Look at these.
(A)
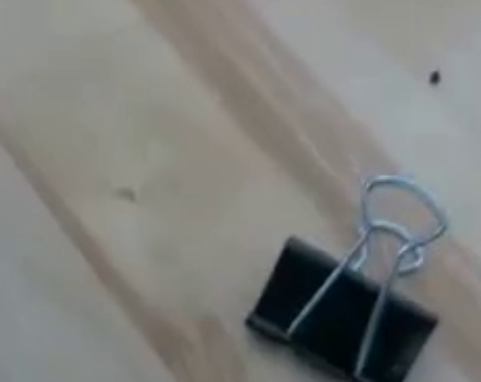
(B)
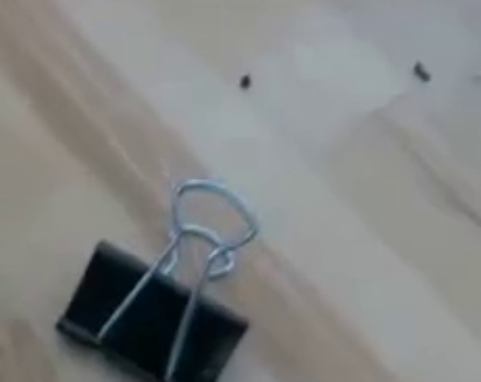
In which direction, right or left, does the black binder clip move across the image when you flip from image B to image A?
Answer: Right
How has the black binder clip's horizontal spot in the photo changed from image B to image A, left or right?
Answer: Right
